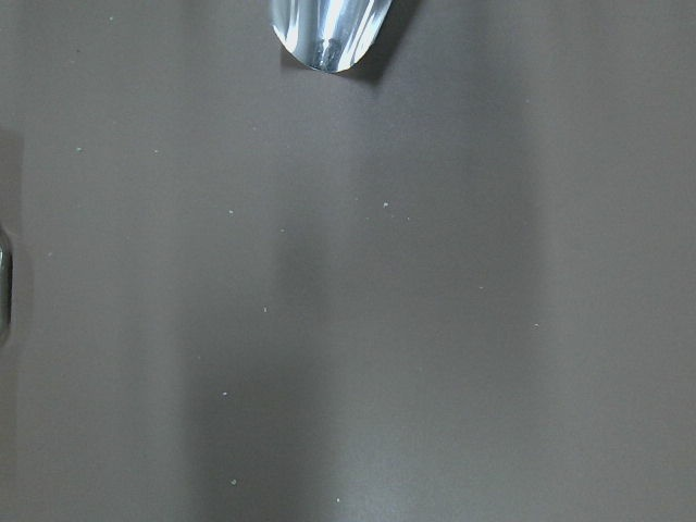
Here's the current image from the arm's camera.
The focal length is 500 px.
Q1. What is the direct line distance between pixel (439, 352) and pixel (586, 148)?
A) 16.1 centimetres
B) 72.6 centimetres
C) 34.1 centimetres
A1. A

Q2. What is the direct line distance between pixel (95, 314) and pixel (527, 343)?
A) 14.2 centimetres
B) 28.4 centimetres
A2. B

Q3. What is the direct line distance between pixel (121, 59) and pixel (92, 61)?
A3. 2.1 centimetres

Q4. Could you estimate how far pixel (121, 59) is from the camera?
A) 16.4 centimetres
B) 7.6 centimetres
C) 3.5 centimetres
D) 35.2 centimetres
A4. D

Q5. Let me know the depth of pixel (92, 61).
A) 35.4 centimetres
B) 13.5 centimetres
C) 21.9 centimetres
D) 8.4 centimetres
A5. A

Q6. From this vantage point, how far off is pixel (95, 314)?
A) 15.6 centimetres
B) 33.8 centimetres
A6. B

